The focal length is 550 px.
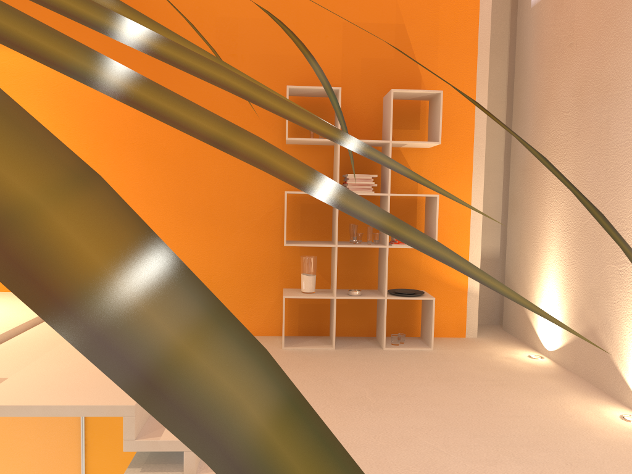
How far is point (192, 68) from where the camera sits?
25cm

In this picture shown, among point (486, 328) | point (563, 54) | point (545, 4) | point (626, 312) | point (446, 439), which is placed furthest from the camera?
point (486, 328)

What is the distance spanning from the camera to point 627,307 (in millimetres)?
3202

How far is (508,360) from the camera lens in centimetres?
407

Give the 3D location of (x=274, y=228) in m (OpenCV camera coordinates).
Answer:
(-0.35, -0.07, 4.55)

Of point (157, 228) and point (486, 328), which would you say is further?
point (486, 328)

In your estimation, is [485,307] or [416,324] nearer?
[416,324]

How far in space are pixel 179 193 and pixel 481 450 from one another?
3010 millimetres

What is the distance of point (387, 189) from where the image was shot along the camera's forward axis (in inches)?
165

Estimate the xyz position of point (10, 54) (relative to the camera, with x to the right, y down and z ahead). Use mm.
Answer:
(-2420, -1443, 4332)

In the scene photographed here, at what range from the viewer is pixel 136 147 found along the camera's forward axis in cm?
444

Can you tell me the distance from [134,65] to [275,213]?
164cm

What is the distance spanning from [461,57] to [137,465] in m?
3.83

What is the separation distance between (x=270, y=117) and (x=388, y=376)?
2.25m

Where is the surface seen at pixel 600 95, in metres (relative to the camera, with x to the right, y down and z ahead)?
(1.83, -0.91, 3.51)

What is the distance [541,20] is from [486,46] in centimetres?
45

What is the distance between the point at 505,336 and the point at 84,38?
428 centimetres

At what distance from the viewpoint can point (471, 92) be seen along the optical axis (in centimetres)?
455

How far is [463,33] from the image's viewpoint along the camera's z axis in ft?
14.8

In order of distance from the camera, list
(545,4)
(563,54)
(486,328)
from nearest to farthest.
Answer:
(563,54), (545,4), (486,328)

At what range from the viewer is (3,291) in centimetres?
446

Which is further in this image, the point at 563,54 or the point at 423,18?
the point at 423,18

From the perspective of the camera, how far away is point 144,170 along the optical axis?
4453 mm
